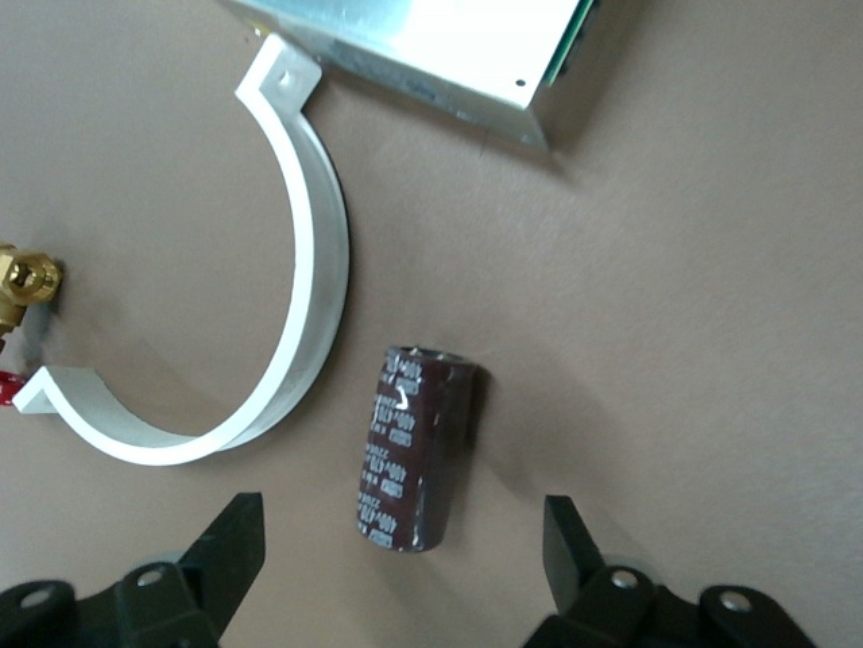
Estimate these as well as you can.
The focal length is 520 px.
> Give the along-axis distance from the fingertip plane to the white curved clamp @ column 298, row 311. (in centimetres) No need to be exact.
2
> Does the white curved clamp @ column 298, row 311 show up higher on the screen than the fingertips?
yes
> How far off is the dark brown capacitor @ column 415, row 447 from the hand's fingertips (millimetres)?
27
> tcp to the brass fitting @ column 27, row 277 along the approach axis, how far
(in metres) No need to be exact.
0.09
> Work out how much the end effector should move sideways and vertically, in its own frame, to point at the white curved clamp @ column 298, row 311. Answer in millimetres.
36 to the left / 67 up
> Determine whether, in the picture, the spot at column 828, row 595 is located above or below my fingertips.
below
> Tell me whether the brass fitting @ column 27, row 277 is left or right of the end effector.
left
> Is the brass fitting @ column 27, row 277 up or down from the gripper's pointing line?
up
